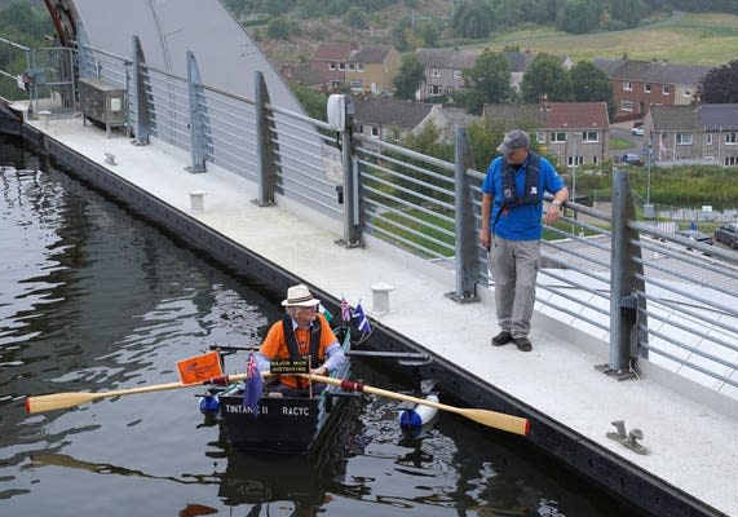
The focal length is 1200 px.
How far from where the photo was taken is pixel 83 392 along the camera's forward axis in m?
9.75

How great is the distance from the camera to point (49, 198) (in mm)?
17306

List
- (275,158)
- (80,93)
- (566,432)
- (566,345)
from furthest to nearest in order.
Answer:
(80,93), (275,158), (566,345), (566,432)

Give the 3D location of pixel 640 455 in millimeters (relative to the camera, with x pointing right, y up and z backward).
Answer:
(1737, -1261, -7682)

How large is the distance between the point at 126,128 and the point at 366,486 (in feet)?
45.5

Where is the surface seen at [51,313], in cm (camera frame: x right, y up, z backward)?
(-315, -54, -1196)

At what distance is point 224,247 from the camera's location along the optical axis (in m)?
13.8

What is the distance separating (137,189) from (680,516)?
35.4 feet

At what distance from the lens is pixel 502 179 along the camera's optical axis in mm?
9449

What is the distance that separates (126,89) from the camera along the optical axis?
20.3m

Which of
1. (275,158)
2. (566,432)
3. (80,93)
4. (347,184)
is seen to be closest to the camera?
(566,432)

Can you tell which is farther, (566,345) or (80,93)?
(80,93)

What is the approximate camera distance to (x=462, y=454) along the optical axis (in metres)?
8.72

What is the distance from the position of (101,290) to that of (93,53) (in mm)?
11206

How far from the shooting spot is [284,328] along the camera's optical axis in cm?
881

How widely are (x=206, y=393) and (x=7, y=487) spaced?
6.18 ft

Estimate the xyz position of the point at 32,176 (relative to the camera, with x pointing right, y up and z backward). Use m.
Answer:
(-5.29, 1.29, -19.02)

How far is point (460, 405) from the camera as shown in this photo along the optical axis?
940cm

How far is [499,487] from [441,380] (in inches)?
62.6

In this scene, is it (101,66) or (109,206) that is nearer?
(109,206)

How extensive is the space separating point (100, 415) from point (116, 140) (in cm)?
1154

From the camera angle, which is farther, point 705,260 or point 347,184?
point 347,184

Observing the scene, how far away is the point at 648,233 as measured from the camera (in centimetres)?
869
